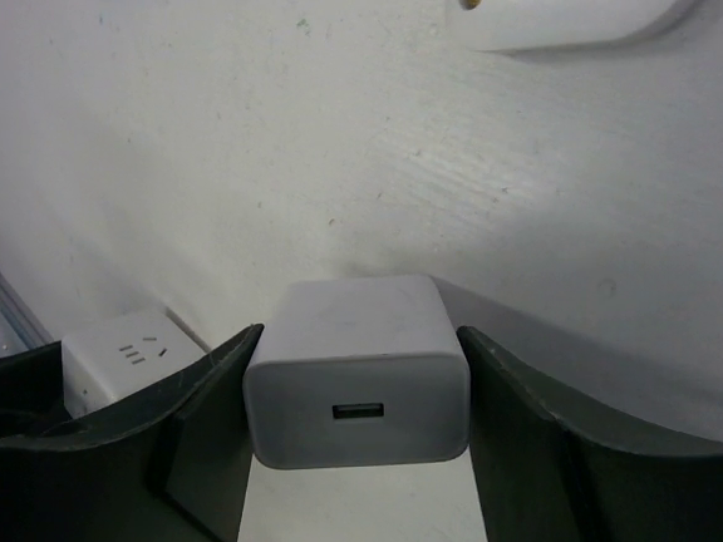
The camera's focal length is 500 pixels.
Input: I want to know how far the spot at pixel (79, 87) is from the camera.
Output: 31.0 cm
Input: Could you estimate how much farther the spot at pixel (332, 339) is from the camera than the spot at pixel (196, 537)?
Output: 2.8 cm
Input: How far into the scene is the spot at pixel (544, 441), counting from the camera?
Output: 7.7 cm
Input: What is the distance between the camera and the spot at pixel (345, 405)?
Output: 11.4 cm
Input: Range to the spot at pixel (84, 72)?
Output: 29.8 cm
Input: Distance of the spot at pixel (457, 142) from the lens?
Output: 14.6 cm
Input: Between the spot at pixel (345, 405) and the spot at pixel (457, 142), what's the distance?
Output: 8.3 cm
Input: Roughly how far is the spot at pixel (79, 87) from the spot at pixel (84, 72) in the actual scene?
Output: 1.6 cm
